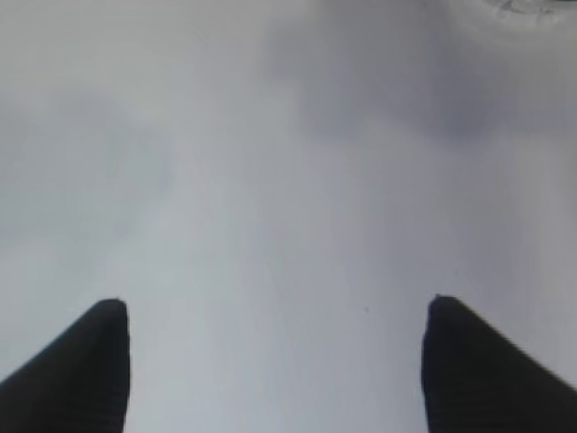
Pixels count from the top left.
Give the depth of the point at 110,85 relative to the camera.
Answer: I'd estimate 254 mm.
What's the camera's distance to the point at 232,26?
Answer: About 255 mm.
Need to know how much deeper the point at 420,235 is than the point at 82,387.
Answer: by 168 mm
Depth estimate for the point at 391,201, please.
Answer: Looks like 260 mm.
